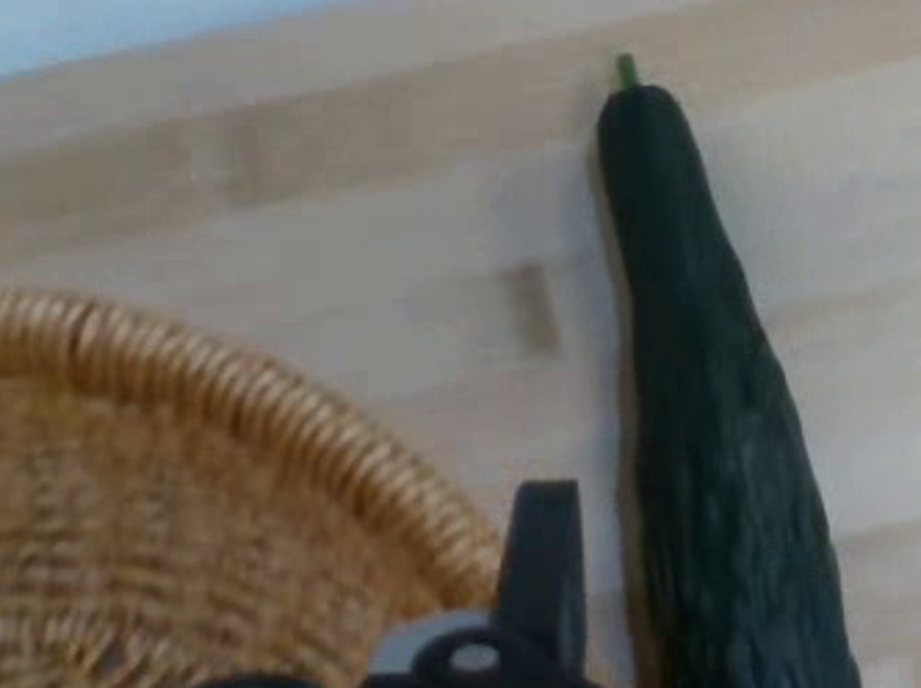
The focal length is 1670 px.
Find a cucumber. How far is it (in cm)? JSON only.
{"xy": [734, 534], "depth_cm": 28.9}
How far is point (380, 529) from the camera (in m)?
0.27
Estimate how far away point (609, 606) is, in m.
0.32
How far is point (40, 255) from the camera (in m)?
0.35
